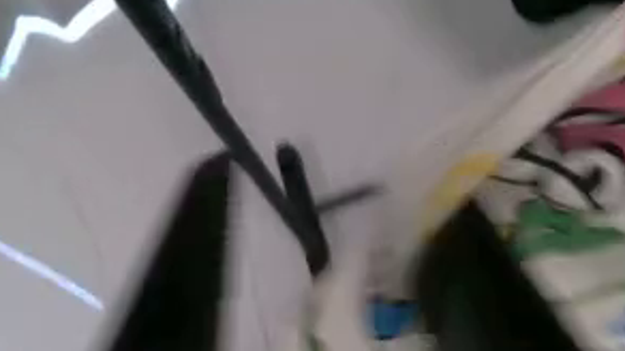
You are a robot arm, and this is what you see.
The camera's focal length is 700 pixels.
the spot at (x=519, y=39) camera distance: 119.4 centimeters
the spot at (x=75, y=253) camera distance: 118.5 centimeters
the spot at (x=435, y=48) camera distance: 122.2 centimeters
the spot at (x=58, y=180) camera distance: 125.6 centimeters
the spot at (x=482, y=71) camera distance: 118.8 centimeters
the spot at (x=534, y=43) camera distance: 119.3 centimeters
